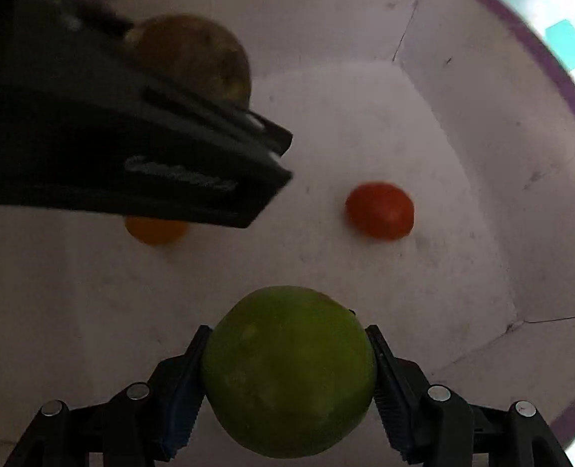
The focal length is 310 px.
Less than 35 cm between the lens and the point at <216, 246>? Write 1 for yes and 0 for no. 1
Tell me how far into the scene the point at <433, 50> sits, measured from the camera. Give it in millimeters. roughly 178 mm
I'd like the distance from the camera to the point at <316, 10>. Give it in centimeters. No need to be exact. roughly 16 cm
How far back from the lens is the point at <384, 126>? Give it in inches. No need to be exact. roughly 8 in
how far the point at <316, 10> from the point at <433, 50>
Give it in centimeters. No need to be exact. roughly 9 cm
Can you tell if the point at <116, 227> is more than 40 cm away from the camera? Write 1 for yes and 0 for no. 0
